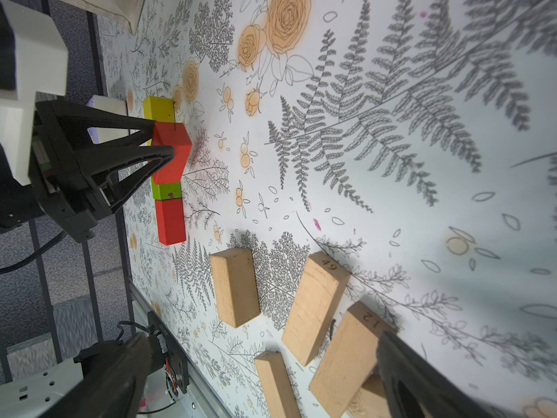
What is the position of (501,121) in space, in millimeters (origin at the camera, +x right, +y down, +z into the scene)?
(85, -31, 96)

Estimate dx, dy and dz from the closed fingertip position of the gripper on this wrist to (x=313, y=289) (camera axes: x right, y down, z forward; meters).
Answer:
(0.029, -0.003, 0.057)

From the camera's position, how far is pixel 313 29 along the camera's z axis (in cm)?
14.5

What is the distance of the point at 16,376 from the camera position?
0.508 metres

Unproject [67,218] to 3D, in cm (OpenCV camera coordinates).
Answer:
(-15.1, 0.6, 15.5)

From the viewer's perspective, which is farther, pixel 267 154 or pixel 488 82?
pixel 267 154

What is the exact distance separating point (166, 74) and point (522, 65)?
336 mm

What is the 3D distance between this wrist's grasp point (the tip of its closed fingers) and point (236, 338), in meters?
0.190

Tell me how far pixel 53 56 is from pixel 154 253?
1.272 ft

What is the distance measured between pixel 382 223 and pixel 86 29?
810 mm

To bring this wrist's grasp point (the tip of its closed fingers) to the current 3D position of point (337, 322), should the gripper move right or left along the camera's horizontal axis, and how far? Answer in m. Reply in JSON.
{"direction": "right", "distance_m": 0.046}

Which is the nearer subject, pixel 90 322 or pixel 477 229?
pixel 477 229

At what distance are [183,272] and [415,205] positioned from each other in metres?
0.322

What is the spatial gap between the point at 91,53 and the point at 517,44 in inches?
31.66

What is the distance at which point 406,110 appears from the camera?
0.118 meters

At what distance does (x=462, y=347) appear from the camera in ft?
0.375

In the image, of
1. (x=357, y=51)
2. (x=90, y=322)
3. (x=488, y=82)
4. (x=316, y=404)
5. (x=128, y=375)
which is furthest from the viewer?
(x=90, y=322)

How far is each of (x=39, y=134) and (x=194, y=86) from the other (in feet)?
0.485

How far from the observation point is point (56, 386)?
1.033 feet

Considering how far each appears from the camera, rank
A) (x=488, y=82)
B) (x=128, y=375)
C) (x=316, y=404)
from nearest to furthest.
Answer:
(x=128, y=375) < (x=488, y=82) < (x=316, y=404)

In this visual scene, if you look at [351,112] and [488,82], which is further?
[351,112]

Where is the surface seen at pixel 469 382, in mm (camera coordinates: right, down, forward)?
(87, 74, 114)

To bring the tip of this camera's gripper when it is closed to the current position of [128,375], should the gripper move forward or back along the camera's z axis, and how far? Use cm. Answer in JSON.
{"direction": "back", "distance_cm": 1.9}

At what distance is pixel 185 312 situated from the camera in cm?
36.4

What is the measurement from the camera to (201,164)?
26.4cm

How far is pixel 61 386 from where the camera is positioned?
31.7 centimetres

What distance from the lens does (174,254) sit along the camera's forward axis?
0.363 meters
